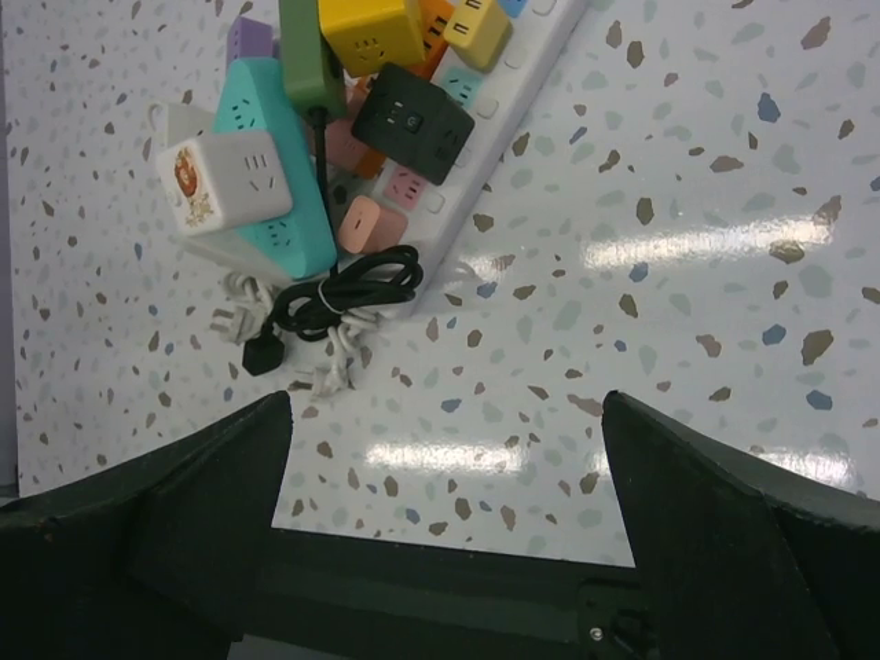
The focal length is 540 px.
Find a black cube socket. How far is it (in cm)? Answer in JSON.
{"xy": [407, 120], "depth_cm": 37.8}
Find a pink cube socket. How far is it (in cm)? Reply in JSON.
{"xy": [374, 227], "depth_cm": 41.1}
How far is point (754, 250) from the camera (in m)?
0.37
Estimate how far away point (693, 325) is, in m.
0.39
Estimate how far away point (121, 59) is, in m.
0.63
